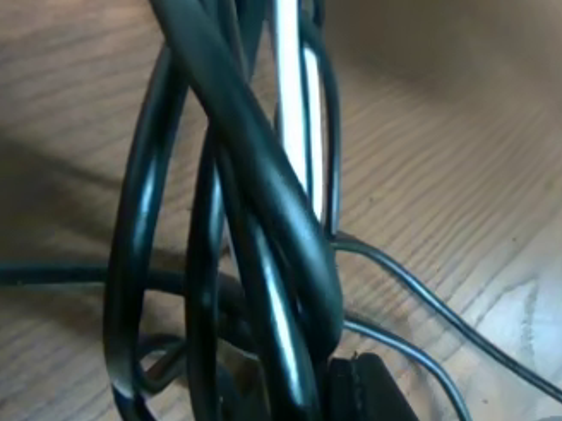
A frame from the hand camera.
- Guess how far pixel 468,418 is from the lens.
- approximately 22.0cm
- What's the range from the camera to pixel 172,16?
- approximately 7.2cm
- What distance is there between pixel 172,16 and pixel 64,120?
- approximately 9.3cm
- Depth estimate for pixel 388,339, please.
- approximately 20.5cm
- What's the length of the vector from pixel 468,418 to pixel 388,339?
- approximately 5.3cm
